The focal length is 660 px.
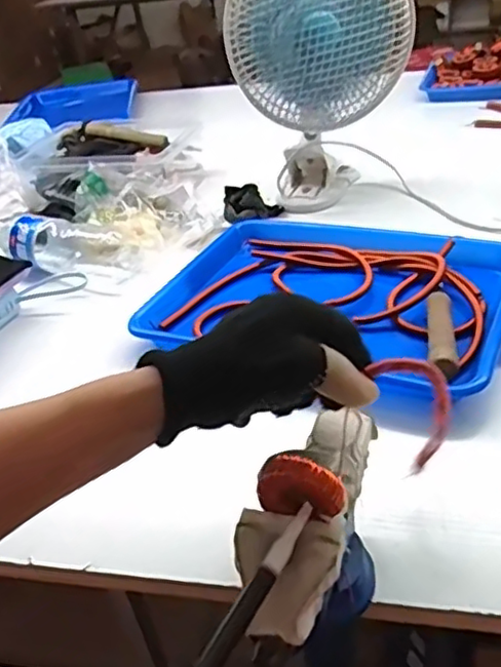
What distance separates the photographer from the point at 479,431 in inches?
19.45

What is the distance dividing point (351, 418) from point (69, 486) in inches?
6.71

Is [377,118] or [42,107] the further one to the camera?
[42,107]

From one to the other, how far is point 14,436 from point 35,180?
710mm

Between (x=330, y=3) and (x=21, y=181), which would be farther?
(x=21, y=181)

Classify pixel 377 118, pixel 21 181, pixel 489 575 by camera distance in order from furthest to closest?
pixel 377 118
pixel 21 181
pixel 489 575

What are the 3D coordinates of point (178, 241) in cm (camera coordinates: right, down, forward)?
(-8.9, -11.3, 80.9)

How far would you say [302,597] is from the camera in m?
0.308

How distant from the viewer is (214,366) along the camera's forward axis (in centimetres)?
33.7

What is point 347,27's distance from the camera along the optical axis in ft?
2.367

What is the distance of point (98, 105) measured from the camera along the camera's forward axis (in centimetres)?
150.4

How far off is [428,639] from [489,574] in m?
0.514

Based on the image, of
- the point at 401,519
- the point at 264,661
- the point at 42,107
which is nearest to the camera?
the point at 264,661

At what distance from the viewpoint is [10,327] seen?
722 millimetres

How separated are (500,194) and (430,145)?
25.0 centimetres

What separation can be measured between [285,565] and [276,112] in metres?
0.605

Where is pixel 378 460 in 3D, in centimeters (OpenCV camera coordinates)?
(9.2, 9.1, 47.3)

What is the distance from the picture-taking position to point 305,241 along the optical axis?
74.7 centimetres

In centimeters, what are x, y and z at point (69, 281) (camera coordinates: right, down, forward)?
(-20.1, -5.8, 73.4)

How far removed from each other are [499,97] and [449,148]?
24.4 cm

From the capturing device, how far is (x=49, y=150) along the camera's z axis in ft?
3.327

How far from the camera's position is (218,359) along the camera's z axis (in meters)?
0.339
